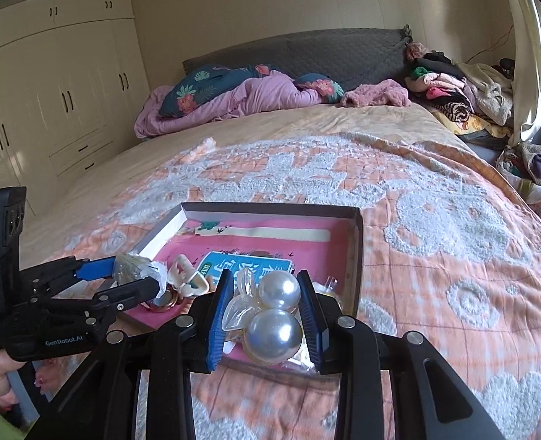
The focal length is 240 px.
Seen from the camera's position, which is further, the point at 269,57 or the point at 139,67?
the point at 139,67

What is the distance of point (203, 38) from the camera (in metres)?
1.84

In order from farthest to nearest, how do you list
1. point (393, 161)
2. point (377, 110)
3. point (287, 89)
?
1. point (287, 89)
2. point (377, 110)
3. point (393, 161)

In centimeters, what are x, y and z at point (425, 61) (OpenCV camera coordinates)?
(107.7, -108.4, 106.8)

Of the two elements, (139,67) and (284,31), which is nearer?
(284,31)

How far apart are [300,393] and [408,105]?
1430mm

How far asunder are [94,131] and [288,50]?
6.657 feet

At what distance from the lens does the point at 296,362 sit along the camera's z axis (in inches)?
6.11

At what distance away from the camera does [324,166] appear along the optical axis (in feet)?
1.73

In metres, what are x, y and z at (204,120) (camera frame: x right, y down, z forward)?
(-0.436, -0.663, 1.423)

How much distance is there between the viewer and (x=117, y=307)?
0.13 metres

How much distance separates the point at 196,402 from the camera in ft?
0.53

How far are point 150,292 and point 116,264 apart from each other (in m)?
0.06

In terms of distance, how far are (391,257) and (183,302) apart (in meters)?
0.26

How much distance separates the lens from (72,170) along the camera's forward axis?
161.3 cm

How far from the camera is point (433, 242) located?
0.27m

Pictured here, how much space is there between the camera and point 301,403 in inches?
5.95

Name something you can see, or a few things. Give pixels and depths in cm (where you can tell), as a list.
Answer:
- laundry basket [538, 178]
- orange-and-white fleece blanket [439, 266]: 23.0 cm
